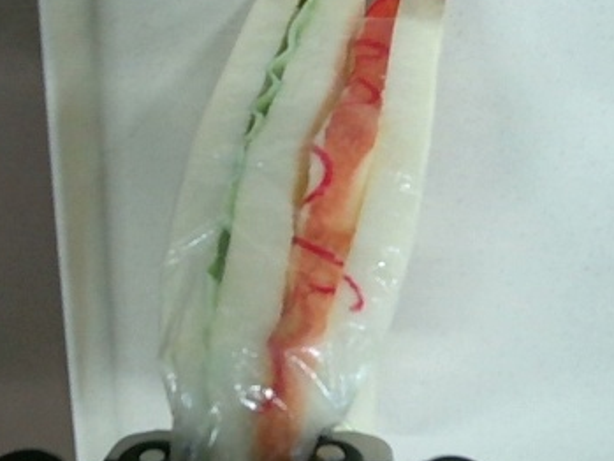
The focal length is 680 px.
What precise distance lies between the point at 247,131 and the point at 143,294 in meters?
0.097

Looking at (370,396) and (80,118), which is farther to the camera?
(370,396)

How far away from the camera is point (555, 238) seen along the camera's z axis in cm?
21.4

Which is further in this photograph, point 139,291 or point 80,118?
point 139,291

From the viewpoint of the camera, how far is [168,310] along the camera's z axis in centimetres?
13.2

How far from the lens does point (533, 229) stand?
213mm

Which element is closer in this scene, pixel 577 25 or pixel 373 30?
pixel 373 30

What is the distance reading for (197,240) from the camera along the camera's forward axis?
5.34 inches

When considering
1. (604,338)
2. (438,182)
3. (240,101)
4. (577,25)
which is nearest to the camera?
(240,101)

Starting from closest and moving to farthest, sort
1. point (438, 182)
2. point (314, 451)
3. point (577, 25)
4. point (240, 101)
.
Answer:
point (314, 451), point (240, 101), point (577, 25), point (438, 182)

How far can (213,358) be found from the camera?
12.1cm

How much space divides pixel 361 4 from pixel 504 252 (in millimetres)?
93

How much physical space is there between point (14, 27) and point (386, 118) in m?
0.115

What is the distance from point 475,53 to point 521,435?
5.50 inches

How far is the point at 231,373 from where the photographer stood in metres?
0.119

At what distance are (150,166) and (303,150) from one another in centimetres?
8.0

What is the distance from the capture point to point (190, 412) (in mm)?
121

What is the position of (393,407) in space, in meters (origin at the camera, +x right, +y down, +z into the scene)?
(0.030, 0.062, 0.243)

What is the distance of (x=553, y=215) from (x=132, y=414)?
15.8 cm

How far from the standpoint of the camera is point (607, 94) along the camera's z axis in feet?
0.635

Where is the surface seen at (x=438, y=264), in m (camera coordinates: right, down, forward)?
(0.042, 0.011, 0.219)

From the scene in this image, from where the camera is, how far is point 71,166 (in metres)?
0.206

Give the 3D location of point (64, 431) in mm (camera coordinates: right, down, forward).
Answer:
(-88, 73, 253)
